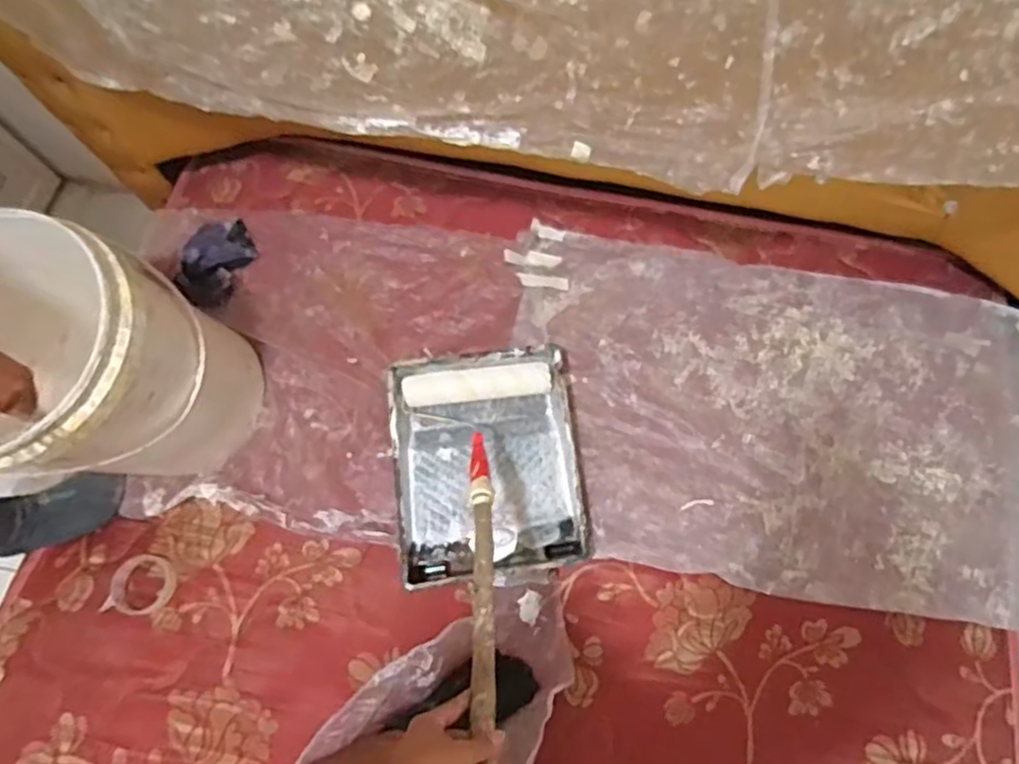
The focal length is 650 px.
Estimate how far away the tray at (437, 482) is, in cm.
105.0
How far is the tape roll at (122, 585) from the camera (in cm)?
98.5
